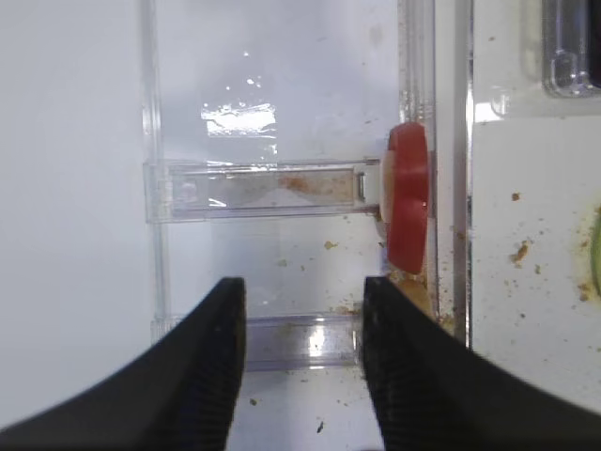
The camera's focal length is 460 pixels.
### Actual length of the tomato slice at (408, 143), please.
Options: 5.2 centimetres | 8.0 centimetres
8.0 centimetres

### From where this photo was taken, how far away is the tomato slice at (408, 143)?
Options: 38.4 centimetres | 14.1 centimetres | 63.4 centimetres | 23.3 centimetres
23.3 centimetres

### To pick up the tomato slice at (408, 143), how wide is it across?
1.8 centimetres.

